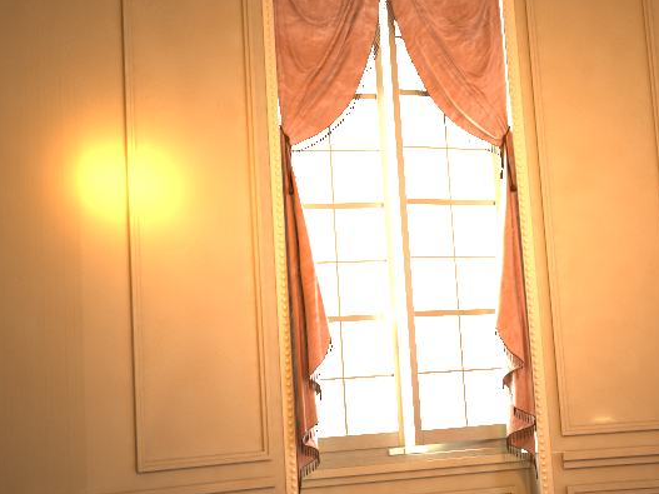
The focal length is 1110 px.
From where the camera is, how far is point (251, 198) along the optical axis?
5.72m

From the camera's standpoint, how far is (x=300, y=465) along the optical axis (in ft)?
18.6

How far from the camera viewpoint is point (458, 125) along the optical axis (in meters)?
6.12

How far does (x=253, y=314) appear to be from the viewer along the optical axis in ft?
18.5

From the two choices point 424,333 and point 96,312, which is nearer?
point 96,312

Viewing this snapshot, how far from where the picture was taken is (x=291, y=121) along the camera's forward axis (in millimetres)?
5882

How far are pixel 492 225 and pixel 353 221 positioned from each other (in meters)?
0.81

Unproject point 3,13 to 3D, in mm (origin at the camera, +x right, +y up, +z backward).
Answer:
(-1448, 1043, -5095)

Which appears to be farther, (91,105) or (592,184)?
(592,184)

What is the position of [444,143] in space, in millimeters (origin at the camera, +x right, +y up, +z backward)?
(651, 587, -6236)

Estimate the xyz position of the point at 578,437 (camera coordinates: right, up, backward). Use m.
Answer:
(1.33, -1.02, -5.86)

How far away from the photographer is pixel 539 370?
233 inches

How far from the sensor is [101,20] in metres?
5.44

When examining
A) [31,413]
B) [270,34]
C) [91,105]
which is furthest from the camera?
[270,34]

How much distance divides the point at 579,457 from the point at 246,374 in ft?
5.95

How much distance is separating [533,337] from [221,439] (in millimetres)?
1750

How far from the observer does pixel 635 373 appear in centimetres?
587

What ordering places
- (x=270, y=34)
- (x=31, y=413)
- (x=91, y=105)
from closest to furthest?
1. (x=31, y=413)
2. (x=91, y=105)
3. (x=270, y=34)

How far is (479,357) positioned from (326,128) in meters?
1.51

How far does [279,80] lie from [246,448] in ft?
6.27

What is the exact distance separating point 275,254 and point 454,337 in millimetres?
1118

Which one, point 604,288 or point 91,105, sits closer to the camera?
point 91,105

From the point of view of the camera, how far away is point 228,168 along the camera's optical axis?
18.7 feet
